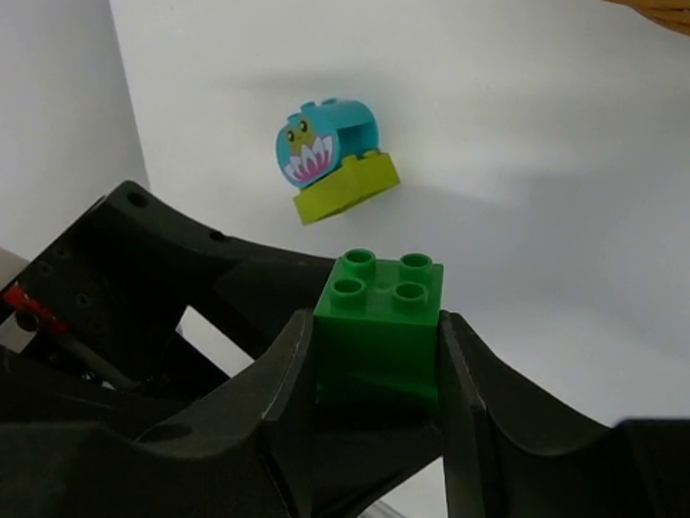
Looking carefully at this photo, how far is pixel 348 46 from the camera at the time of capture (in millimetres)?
319

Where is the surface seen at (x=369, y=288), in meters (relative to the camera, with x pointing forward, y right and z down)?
(0.146, 0.007, 0.008)

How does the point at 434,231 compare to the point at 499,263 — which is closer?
the point at 499,263

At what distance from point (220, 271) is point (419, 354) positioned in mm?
95

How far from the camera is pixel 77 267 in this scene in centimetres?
19.0

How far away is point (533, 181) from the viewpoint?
256 mm

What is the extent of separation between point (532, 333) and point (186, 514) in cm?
26.2

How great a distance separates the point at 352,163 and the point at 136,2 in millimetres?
316

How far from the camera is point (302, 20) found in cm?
34.1

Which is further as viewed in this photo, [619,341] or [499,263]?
[499,263]

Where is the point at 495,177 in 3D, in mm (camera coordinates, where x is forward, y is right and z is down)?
(272, 75, -40)

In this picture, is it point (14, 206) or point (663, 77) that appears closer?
point (663, 77)

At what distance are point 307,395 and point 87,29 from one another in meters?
0.645

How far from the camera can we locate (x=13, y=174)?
1.980 ft

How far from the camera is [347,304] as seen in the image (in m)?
0.139

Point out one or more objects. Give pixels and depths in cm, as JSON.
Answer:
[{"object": "green lego brick", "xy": [381, 318], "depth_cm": 13.5}, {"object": "blue-and-lime lego", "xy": [335, 161], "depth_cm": 31.1}]

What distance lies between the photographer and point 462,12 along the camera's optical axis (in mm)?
256

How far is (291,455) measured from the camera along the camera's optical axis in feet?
0.240
